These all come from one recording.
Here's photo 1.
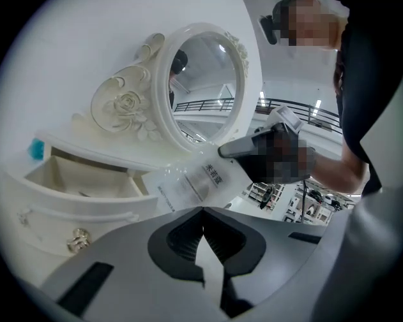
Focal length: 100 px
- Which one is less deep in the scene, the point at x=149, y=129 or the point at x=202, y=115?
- The point at x=149, y=129
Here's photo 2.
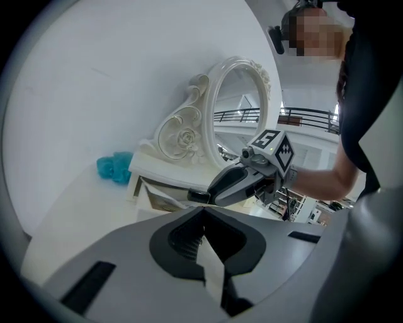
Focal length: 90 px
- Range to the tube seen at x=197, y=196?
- About 0.168 metres
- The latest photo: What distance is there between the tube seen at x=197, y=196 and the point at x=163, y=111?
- About 0.279 metres
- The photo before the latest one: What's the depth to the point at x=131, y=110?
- About 0.188 metres
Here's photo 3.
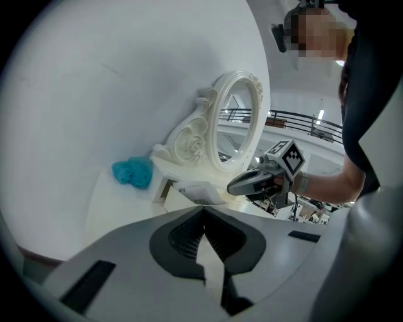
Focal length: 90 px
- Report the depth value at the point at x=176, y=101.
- About 0.298 metres
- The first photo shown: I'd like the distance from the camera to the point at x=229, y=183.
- About 0.156 metres
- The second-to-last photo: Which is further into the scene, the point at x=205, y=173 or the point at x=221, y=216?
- The point at x=205, y=173
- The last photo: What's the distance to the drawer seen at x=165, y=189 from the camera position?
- About 0.217 metres
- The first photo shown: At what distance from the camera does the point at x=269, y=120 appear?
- About 0.171 metres
